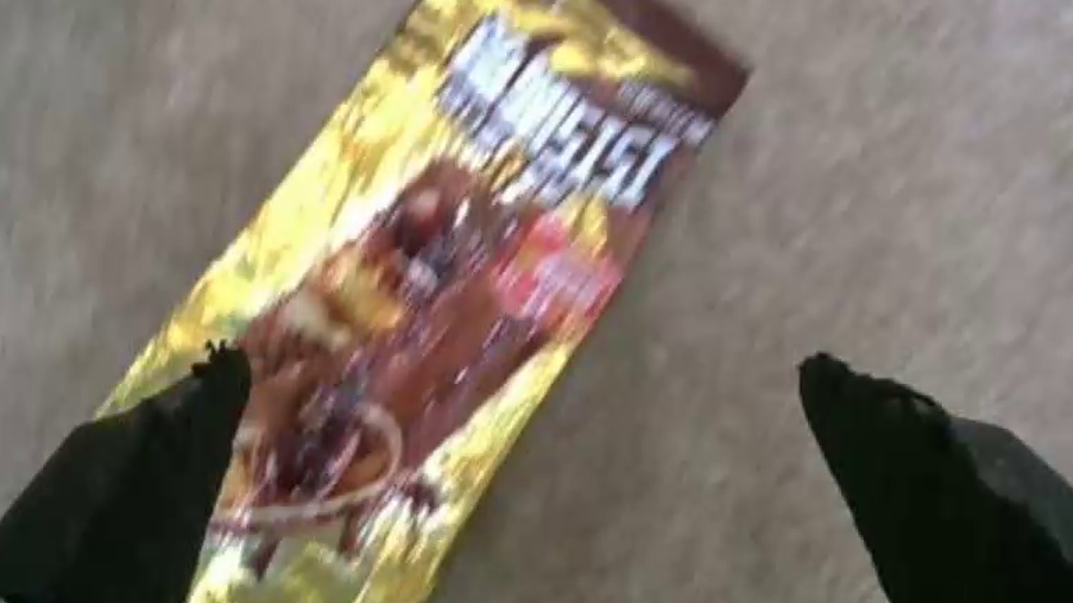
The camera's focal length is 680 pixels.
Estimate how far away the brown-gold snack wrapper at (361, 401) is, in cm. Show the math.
Actual size: about 7.3 cm
Edge pixels: (190, 296), (489, 480)
Apparent size = sqrt((489 - 190)^2 + (480 - 296)^2) = 351 px
Depth = focal length * actual size / apparent size = 680 * 7.3 / 351 = 14.1 cm
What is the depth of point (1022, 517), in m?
0.08
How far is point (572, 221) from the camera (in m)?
0.16
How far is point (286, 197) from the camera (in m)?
0.16
